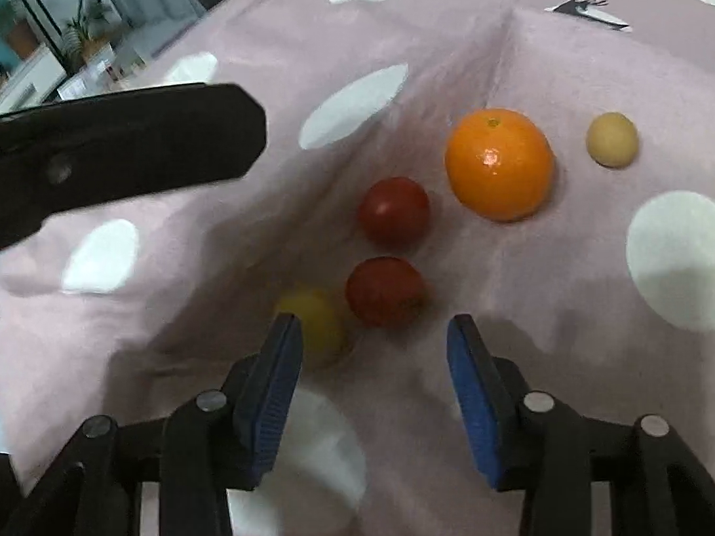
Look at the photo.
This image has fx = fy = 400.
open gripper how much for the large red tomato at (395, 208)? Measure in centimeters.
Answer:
Looks like 3.0 centimeters.
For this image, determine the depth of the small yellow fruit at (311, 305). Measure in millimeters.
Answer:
147 millimeters.
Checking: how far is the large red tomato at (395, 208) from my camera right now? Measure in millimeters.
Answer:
The camera is 160 millimeters from the large red tomato at (395, 208).
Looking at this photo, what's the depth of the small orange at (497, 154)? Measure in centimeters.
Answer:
It's about 14.5 centimeters away.
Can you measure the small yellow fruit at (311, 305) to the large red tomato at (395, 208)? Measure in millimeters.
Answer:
It comes to 50 millimeters.
